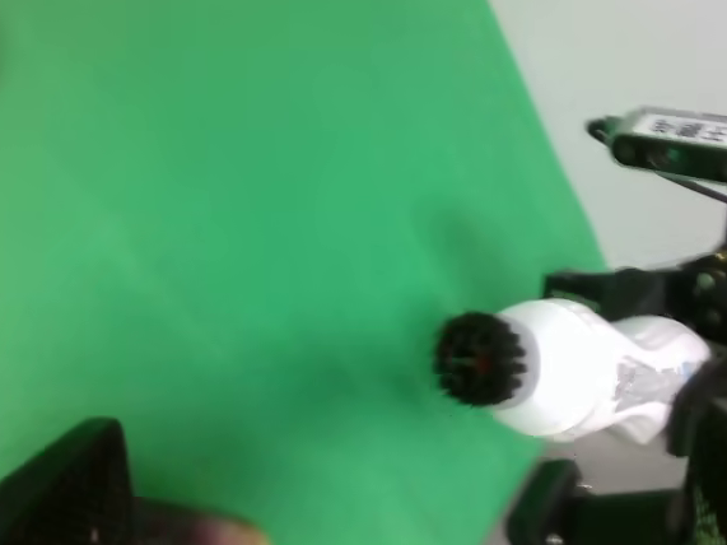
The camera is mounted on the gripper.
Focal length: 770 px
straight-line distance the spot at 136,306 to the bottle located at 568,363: 28.0 centimeters
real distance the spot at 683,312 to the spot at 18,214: 32.7 centimeters
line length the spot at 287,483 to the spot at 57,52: 28.3 centimeters
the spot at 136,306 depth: 43.6 centimeters
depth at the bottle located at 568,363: 22.6 centimeters
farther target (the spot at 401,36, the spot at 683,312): The spot at 401,36
